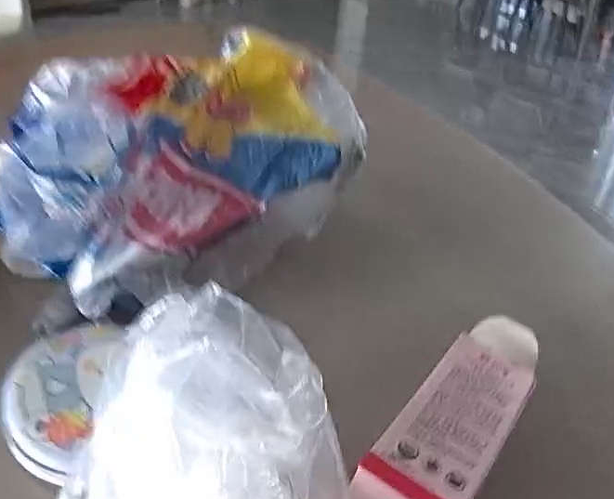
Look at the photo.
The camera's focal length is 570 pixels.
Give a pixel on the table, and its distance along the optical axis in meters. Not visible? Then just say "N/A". <579, 424>, 0.193 m
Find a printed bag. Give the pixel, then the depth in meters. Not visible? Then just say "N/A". <179, 164>, 0.161 m
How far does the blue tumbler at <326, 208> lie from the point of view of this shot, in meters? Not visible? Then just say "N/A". N/A
